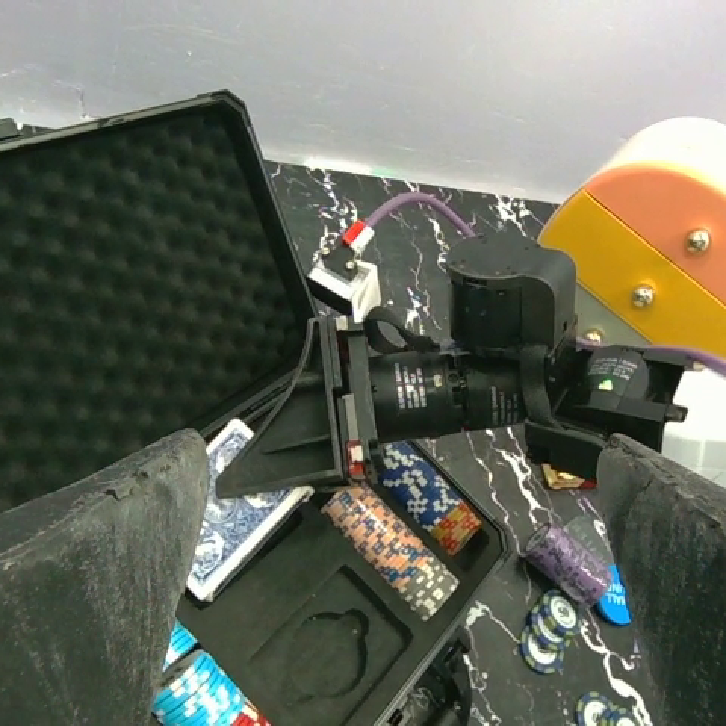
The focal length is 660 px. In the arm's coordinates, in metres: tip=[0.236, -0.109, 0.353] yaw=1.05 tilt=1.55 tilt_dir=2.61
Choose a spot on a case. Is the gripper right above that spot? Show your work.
Case: pixel (47, 310)
Where the gripper would land: (185, 691)
Error right in the image ≈ -0.128 m
Error up in the image ≈ 0.188 m
Image right, in the arm's axes = (cos(yaw), sin(yaw)) = (cos(1.05), sin(1.05)) = (0.498, 0.867)
Image up, in the arm's axes = (-sin(yaw), cos(yaw)) = (-0.867, 0.498)
Move = error right × image right + error up × image up = -0.128 × (0.498, 0.867) + 0.188 × (-0.867, 0.498) = (-0.227, -0.017) m
Goal = tip + move = (0.236, -0.109) + (-0.227, -0.017) = (0.009, -0.126) m
Distance to move = √((-0.227)² + (-0.017)²) = 0.228 m
Lined up (within 0.02 m)? 0.228 ≥ 0.02, so no
